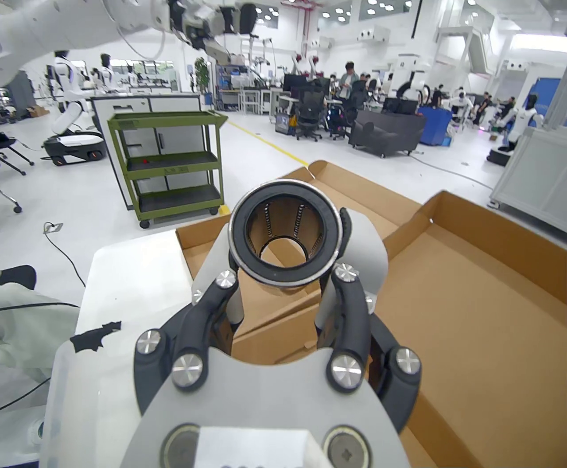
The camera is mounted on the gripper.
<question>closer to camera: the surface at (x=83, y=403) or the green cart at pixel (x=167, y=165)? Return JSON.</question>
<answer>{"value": "surface at (x=83, y=403)"}</answer>
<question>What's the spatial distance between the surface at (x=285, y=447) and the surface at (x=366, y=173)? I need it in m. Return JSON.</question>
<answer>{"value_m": 2.639}</answer>
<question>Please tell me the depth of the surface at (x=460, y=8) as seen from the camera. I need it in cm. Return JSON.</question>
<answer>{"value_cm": 394.0}</answer>
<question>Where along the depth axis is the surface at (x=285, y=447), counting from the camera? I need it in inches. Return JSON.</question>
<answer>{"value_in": 1.7}</answer>
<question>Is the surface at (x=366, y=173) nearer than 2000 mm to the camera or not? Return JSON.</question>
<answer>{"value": false}</answer>
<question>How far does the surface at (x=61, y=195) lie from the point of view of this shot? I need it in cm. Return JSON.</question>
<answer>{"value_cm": 188.4}</answer>
